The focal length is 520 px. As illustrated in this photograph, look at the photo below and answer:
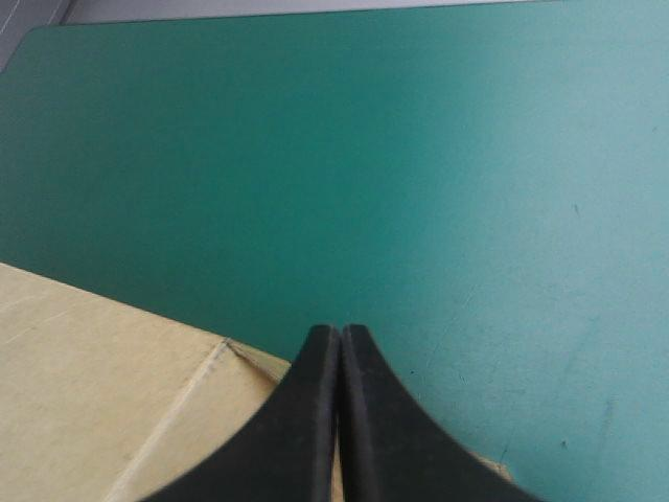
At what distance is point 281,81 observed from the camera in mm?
579

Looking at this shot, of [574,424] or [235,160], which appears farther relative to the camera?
[235,160]

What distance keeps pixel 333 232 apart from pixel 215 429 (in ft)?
0.852

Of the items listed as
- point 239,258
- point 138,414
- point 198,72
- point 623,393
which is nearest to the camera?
point 138,414

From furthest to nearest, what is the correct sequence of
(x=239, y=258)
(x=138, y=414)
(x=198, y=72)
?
(x=198, y=72), (x=239, y=258), (x=138, y=414)

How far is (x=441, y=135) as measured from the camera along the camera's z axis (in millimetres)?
472

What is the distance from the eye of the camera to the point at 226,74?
619 millimetres

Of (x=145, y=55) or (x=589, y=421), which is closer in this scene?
(x=589, y=421)

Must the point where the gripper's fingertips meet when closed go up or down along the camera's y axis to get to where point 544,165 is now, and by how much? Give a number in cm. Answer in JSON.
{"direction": "up", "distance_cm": 8.2}

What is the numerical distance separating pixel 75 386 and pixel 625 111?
428 mm

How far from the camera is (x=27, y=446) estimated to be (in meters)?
0.234

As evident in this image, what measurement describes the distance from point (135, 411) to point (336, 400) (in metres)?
0.164

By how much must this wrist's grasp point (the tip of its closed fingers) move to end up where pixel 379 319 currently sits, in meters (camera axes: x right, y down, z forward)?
(0.037, 0.044, 0.302)

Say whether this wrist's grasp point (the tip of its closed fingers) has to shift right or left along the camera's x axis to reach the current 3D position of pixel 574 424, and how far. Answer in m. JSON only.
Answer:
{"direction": "right", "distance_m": 0.157}

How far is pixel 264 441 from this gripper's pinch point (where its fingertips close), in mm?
50

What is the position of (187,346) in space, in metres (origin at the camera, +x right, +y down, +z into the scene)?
(-0.070, 0.058, 0.250)

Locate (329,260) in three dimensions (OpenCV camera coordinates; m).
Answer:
(-0.003, 0.031, 0.465)

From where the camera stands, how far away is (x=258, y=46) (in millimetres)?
618

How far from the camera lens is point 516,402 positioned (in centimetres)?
36.2

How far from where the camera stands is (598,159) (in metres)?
0.408

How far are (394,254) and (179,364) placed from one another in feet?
0.783

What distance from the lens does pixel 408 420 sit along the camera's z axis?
80mm

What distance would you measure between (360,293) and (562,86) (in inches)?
9.79

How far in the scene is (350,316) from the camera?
43.6cm

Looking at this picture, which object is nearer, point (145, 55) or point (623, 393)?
point (623, 393)

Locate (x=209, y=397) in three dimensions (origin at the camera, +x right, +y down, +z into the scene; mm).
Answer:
(-56, 78, 235)

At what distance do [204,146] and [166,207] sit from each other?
3.15 inches
